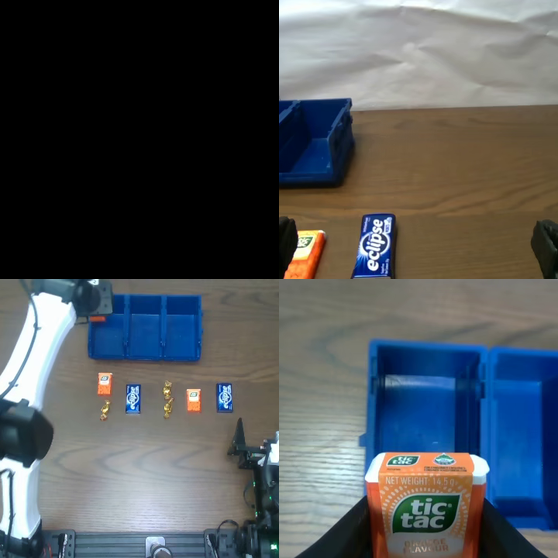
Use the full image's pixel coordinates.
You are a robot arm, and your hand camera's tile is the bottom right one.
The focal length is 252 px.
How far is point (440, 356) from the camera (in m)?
0.223
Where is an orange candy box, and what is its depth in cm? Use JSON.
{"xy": [427, 488], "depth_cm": 6.9}
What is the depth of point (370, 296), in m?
0.293
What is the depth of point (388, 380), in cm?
28.0
